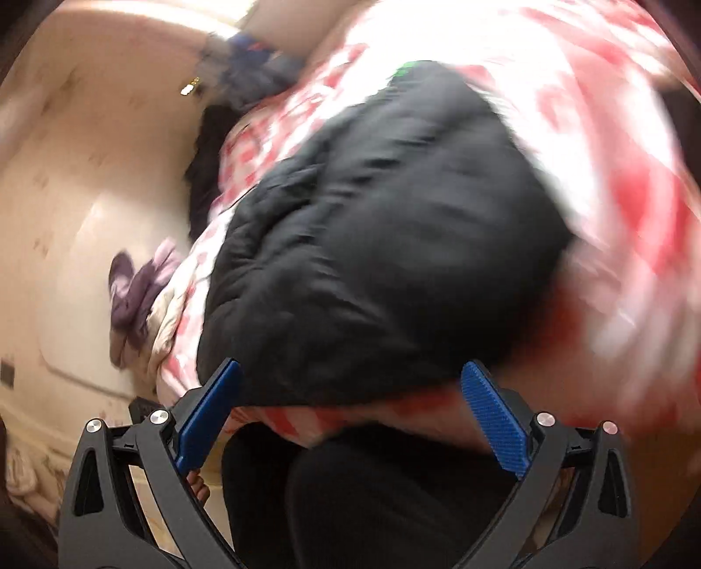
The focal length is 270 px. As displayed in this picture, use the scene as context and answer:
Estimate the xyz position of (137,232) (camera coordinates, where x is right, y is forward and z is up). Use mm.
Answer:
(-937, 923, 242)

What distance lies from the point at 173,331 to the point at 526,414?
2.417ft

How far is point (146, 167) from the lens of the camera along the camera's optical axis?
101.2cm

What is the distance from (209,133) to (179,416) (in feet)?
4.42

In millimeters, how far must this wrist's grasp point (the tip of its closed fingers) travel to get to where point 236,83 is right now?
1343

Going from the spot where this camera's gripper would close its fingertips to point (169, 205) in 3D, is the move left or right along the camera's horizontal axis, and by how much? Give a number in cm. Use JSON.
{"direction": "left", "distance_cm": 86.9}

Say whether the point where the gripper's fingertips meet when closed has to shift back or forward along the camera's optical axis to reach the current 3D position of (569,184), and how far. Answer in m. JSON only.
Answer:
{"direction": "back", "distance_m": 0.027}

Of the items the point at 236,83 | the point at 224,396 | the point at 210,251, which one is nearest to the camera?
the point at 224,396

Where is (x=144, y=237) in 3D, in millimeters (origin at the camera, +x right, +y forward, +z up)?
(-901, 944, 215)

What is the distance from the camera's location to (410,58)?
298 millimetres

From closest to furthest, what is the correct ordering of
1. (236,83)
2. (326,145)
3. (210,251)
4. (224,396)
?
(224,396)
(326,145)
(210,251)
(236,83)

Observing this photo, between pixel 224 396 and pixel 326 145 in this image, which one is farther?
pixel 326 145

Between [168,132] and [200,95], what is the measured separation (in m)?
0.36

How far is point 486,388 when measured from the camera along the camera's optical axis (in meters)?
0.09

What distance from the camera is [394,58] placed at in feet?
1.11

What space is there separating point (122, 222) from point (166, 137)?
63.5 cm

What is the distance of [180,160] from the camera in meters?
1.18

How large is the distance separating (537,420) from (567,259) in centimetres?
8.9

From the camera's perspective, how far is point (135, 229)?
91.7cm

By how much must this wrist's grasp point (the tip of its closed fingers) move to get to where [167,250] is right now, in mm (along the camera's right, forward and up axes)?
(-601, 624, 157)

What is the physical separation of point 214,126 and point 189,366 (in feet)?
3.63

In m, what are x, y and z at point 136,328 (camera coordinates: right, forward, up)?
(-0.578, 0.572, -0.116)

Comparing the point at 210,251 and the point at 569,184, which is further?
the point at 210,251

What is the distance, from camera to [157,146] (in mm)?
1076

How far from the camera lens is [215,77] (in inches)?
34.00

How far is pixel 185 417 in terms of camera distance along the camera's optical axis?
0.221ft

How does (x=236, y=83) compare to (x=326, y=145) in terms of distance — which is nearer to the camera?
(x=326, y=145)
